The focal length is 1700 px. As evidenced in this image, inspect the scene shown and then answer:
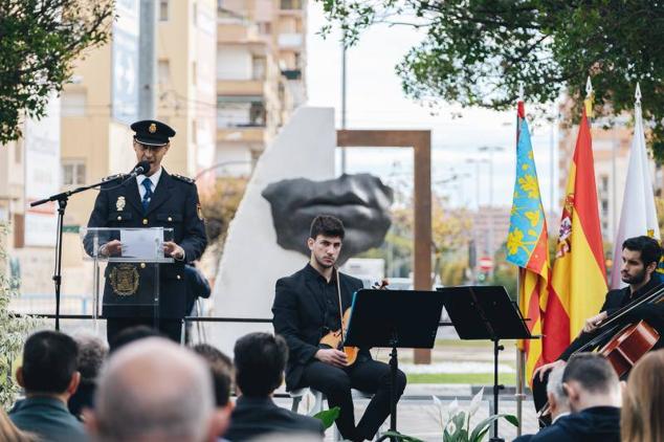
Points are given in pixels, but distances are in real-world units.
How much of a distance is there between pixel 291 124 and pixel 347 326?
1241 centimetres

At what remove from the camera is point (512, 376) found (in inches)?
965

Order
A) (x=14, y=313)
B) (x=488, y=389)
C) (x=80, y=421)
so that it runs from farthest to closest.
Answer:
1. (x=488, y=389)
2. (x=14, y=313)
3. (x=80, y=421)

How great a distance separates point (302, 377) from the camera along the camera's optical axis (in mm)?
11274

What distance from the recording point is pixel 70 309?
189 feet

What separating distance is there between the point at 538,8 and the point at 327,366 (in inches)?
197

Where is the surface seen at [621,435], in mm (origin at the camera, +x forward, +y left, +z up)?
(6051, -1031, -763)

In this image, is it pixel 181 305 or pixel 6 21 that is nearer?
pixel 181 305

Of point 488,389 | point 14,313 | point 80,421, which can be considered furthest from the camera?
point 488,389

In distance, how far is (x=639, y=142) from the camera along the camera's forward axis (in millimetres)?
14369

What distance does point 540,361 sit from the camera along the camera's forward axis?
13.4 meters

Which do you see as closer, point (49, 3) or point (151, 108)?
point (49, 3)

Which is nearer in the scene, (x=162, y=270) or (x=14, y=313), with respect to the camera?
(x=162, y=270)

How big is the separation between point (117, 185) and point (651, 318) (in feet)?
11.5

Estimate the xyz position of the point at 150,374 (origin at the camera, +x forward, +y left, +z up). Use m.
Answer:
(3.08, 0.33, -0.28)

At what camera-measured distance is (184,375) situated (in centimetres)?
309

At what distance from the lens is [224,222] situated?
78.6 meters

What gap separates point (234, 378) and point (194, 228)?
4.77 metres

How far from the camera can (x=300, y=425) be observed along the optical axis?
6219 mm

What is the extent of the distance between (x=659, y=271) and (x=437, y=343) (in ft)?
90.4

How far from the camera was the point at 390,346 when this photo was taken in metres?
10.7

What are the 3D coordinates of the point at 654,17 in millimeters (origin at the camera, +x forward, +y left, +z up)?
(13916, -2637, 1668)

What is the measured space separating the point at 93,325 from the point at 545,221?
177 inches
